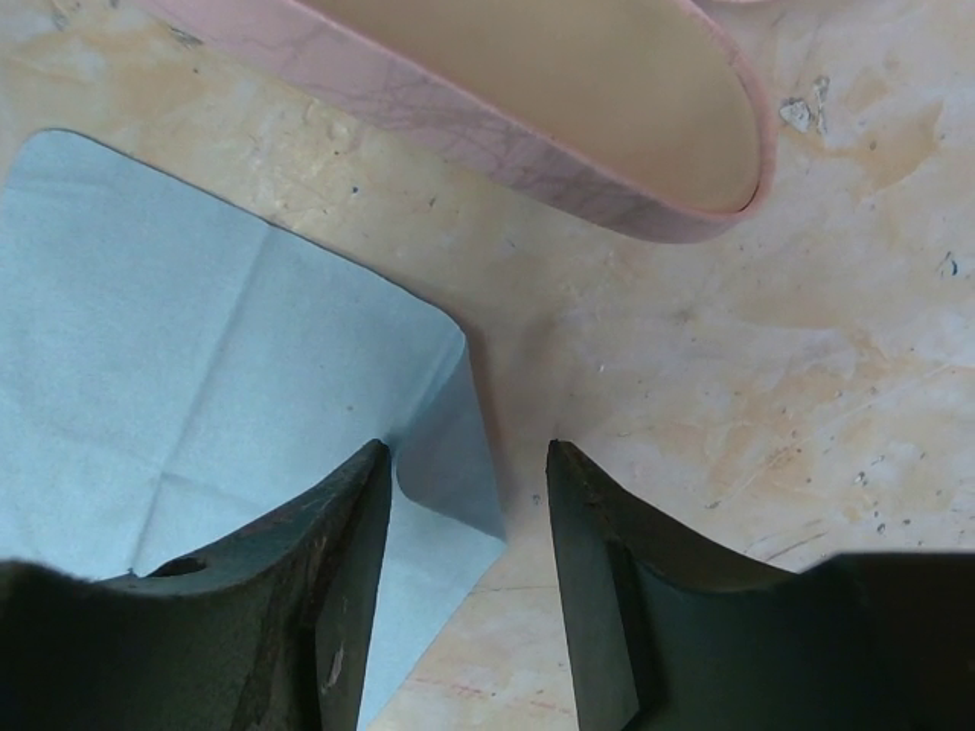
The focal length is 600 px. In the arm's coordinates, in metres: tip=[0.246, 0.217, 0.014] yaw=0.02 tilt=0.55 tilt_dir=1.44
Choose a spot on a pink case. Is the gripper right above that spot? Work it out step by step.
Pink case: at (290, 38)
Spot straight below the gripper: (471, 444)
Offset right in the image: about -0.027 m
Offset up in the image: about 0.082 m
Image right, in the arm's axes = (cos(yaw), sin(yaw)) = (cos(0.02), sin(0.02)) = (1.000, 0.020)
Image up, in the arm's axes = (-sin(yaw), cos(yaw)) = (-0.020, 1.000)
Move = offset right * image right + offset up * image up = -0.027 * (1.000, 0.020) + 0.082 * (-0.020, 1.000) = (-0.029, 0.081) m
Goal = tip + move = (0.246, 0.217) + (-0.029, 0.081) = (0.217, 0.298) m
Distance to move = sqrt((-0.029)^2 + 0.081^2) = 0.086 m
Lined up (within 0.02 m)? 0.086 >= 0.02, so no
